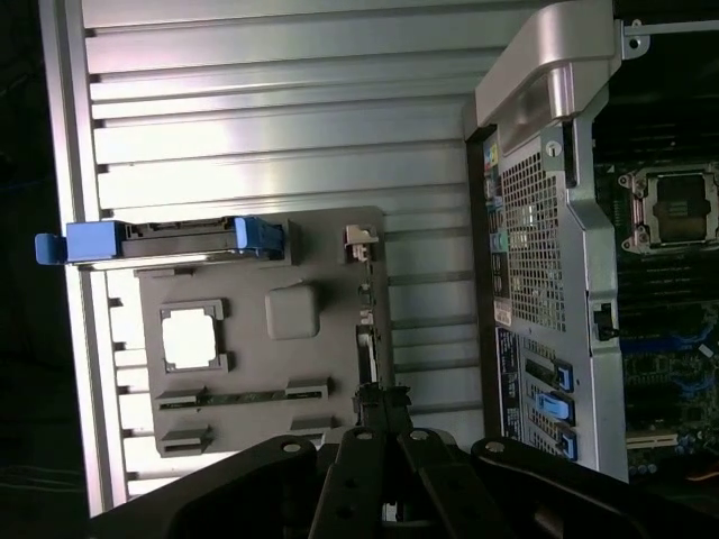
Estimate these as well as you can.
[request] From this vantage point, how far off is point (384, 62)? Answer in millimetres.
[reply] 391mm
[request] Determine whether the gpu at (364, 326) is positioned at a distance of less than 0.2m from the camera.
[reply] no
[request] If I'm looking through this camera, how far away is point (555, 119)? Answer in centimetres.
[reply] 24.4cm
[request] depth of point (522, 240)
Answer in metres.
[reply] 0.314m
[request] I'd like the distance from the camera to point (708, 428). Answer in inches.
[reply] 15.3in
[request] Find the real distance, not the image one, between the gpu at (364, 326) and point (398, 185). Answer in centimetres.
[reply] 13.9cm
